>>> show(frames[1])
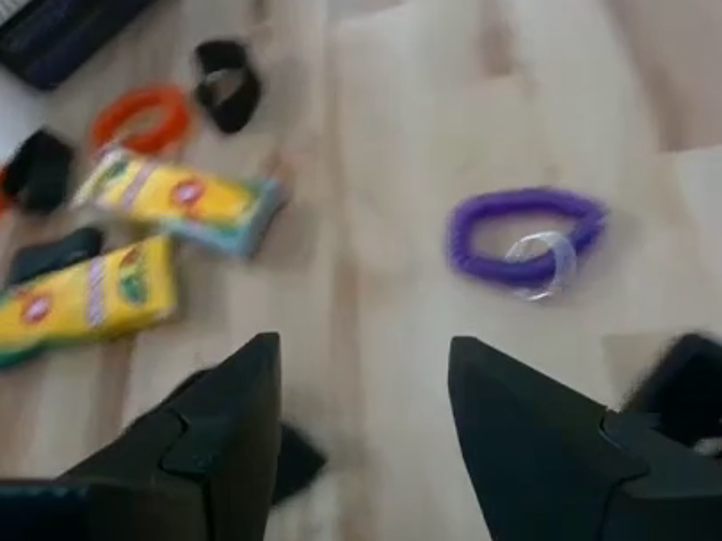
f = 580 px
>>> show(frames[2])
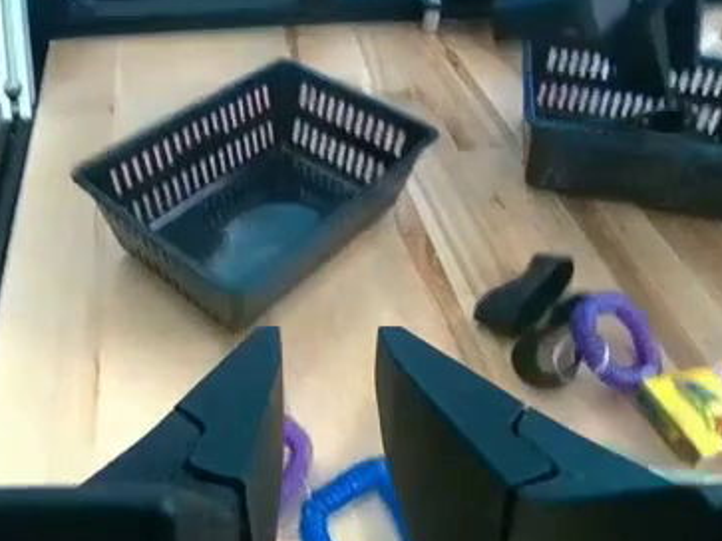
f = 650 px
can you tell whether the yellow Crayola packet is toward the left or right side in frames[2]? right
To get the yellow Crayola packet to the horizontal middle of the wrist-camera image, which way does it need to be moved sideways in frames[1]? right
